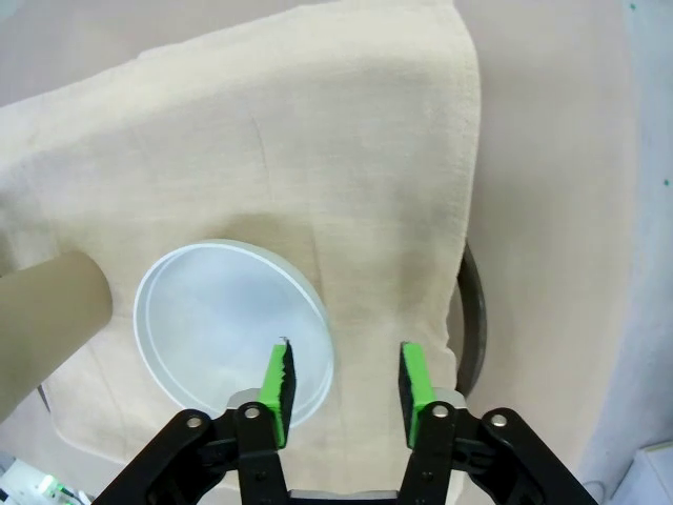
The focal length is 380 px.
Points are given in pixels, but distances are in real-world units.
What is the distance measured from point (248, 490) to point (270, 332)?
0.435 feet

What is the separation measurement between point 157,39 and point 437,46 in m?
0.17

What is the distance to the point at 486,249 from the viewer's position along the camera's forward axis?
0.696ft

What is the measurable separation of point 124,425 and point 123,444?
2.4 cm

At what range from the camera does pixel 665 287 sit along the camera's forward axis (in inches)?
41.55

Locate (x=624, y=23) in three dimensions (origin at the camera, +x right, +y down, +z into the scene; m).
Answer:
(0.174, -0.145, 0.152)

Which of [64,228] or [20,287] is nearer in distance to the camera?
[20,287]

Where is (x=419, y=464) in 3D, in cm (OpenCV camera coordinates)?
(2.0, 4.9, 8.3)

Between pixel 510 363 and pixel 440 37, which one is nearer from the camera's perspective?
pixel 440 37

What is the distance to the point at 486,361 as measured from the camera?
0.23 m

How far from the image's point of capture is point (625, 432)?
1.27 m

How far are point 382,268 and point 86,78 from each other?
246mm

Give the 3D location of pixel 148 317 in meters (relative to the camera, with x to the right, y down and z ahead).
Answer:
(-0.108, 0.032, 0.198)

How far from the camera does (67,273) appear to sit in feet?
0.70

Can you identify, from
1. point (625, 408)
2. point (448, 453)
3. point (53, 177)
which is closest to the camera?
point (448, 453)

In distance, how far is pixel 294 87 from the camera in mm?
176

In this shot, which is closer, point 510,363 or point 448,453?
point 448,453

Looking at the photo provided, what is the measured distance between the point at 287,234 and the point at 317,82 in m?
0.09

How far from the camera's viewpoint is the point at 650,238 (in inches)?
40.08

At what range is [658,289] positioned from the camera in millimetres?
1063

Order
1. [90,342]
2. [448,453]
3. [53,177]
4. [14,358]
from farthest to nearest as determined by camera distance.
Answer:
[90,342] > [53,177] > [14,358] > [448,453]

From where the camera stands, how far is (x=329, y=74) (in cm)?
17.1

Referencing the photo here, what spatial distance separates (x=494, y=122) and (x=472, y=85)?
0.125 feet
